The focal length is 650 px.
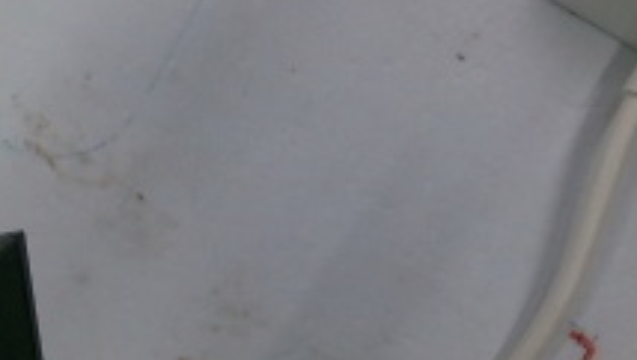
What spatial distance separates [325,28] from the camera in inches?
7.83

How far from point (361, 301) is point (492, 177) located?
0.054 m

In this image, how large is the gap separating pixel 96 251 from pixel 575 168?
0.480 ft

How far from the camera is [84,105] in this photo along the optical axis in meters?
0.198

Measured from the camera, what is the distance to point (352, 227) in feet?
0.640

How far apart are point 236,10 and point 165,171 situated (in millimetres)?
53

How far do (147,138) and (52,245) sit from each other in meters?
0.045

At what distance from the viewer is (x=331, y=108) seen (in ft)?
0.647

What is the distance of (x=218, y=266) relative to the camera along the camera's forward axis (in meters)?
0.195

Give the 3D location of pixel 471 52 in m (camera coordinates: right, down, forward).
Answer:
(0.045, -0.037, 0.198)

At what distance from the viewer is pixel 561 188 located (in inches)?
7.68

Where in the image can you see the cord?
(531, 349)

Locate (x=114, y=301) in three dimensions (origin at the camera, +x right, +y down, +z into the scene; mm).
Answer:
(-63, 38, 195)

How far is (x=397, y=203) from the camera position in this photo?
0.195m

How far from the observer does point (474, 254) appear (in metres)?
0.194
